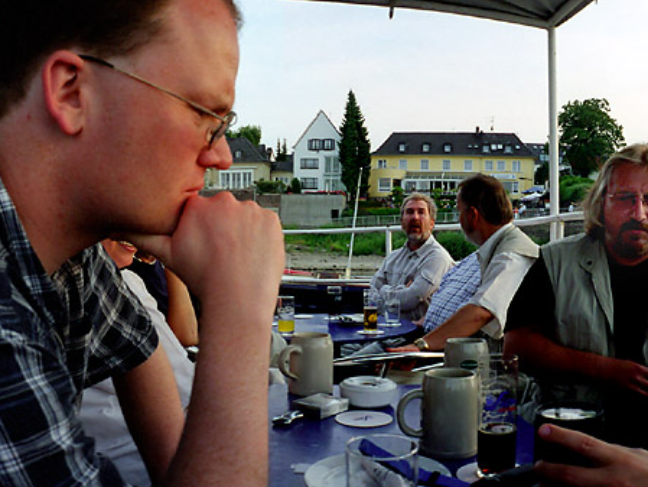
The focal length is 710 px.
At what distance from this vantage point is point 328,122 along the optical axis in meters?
54.2

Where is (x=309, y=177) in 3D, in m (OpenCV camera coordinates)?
(-1.05, -4.93, 52.39)

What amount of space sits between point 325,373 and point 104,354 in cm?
71

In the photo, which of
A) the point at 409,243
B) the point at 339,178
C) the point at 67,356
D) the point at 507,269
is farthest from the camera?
the point at 339,178

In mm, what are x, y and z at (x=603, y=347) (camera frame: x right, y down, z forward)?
(920, 341, 2320)

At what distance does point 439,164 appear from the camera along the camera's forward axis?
61.4 metres

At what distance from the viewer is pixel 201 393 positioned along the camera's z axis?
0.77 m

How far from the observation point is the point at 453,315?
10.8 feet

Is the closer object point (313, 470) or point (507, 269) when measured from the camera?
point (313, 470)

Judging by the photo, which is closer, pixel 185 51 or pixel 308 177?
pixel 185 51

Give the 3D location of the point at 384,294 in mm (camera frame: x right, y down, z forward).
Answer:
(367, 303, 4271)

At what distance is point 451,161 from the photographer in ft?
203

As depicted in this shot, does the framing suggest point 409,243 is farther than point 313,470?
Yes

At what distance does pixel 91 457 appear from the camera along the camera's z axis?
73cm

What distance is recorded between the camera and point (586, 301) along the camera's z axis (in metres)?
2.35

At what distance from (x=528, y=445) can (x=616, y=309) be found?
3.86 ft

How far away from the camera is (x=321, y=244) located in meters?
39.5

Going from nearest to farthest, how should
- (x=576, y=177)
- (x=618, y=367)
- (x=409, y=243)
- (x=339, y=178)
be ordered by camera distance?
(x=618, y=367) < (x=409, y=243) < (x=576, y=177) < (x=339, y=178)

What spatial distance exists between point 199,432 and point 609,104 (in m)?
51.4

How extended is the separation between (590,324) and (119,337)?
1.72 meters

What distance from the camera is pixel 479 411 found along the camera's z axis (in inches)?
51.5

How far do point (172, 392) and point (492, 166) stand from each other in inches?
2460

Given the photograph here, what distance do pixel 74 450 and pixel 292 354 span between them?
102cm
